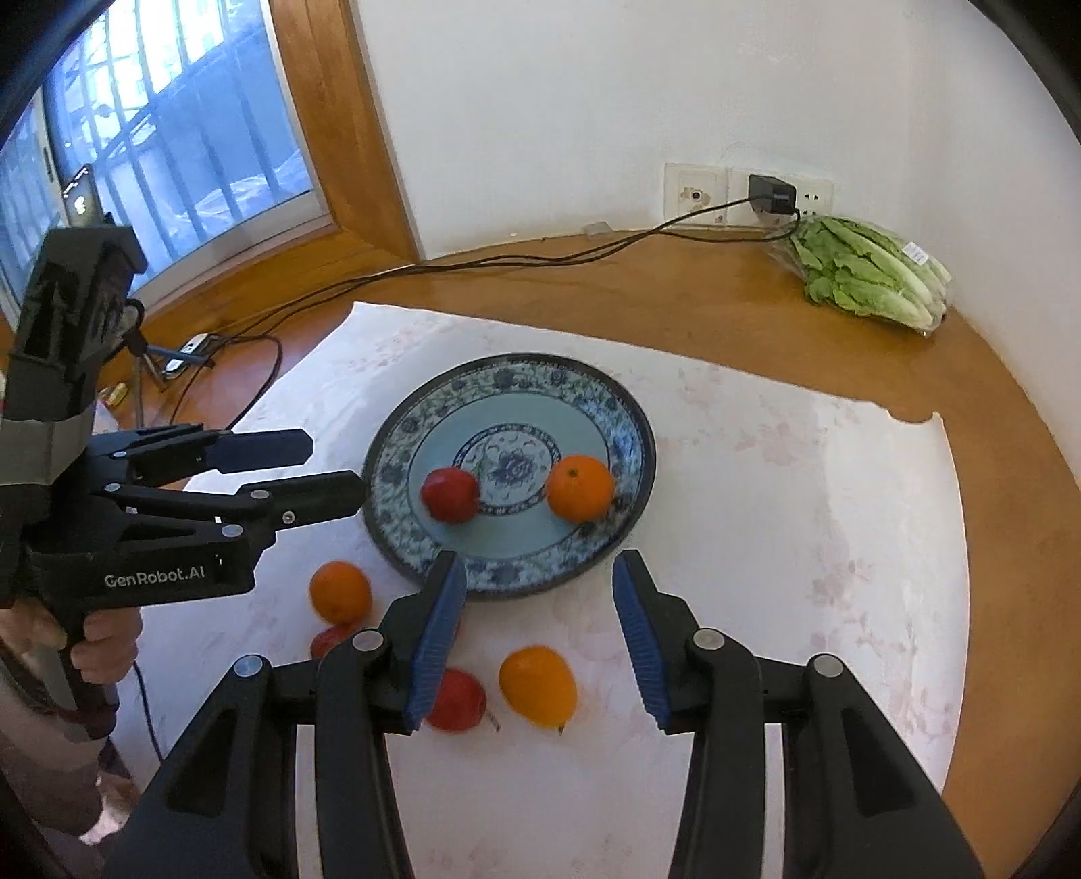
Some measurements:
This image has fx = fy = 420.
(1) closest to cam between the blue patterned plate and the red apple at 448,492?
(1) the blue patterned plate (2) the red apple
Solution: 2
(2) gripper aperture needed for the red apple at 448,492? Give it in millimetres.
Solution: 32 mm
(3) Does the oval orange fruit at 580,486 fit in 47 mm of space side to side?
(1) No (2) Yes
Solution: 2
(4) Work out how far the oval orange fruit at 580,486 is from the camera's viewpoint.
(1) 110 mm (2) 203 mm
Solution: 2
